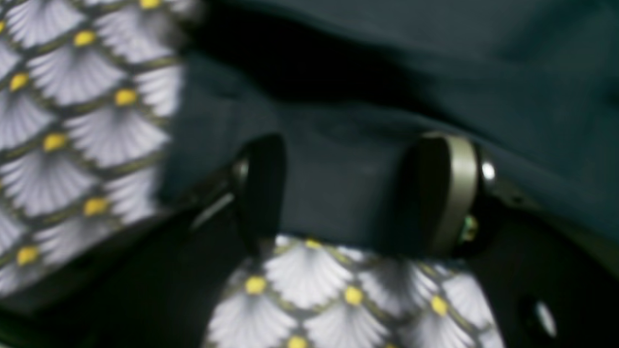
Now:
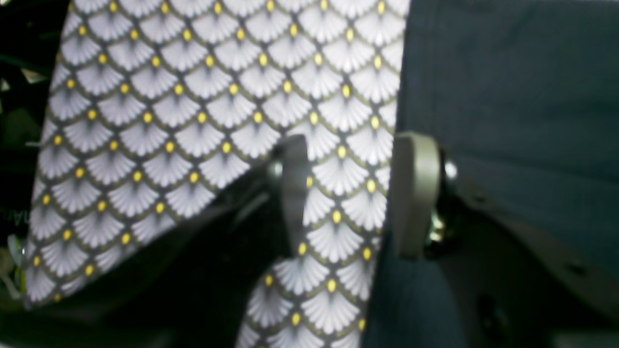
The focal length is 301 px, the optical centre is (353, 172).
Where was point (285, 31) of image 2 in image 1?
out of view
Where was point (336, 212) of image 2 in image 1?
hidden
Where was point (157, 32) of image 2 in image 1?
out of view
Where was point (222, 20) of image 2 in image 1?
out of view
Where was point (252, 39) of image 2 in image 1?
out of view
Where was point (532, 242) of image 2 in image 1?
on the gripper
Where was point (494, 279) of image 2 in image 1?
on the gripper
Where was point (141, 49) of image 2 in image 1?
out of view
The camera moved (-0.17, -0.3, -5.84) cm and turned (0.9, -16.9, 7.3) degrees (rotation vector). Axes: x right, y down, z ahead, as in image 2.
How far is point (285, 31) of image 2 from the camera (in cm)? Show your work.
Match in image 1: out of view, so can't triangulate
Depth ≈ 20.5 cm
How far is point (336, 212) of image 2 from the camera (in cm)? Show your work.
Match in image 1: hidden, so can't triangulate
Depth ≈ 18.2 cm
